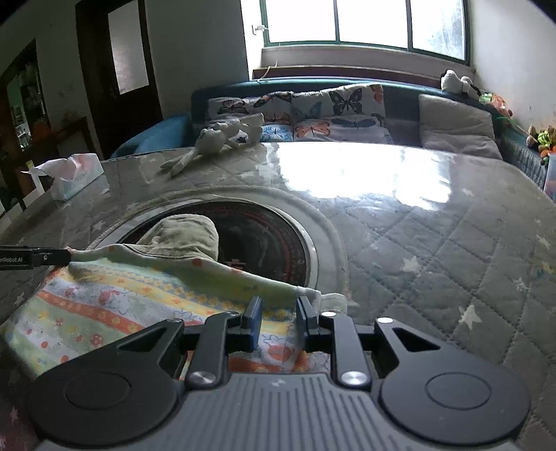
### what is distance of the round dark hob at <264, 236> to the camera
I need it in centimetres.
26.1 cm

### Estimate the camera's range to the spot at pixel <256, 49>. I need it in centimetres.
169.5 cm

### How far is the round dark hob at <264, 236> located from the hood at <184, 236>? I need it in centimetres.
7.9 cm

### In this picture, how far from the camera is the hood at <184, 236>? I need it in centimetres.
23.1 cm

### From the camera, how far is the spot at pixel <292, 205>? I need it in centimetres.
29.6 cm

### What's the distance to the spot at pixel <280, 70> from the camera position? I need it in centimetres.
163.3 cm

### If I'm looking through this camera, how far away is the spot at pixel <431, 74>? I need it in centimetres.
167.5 cm

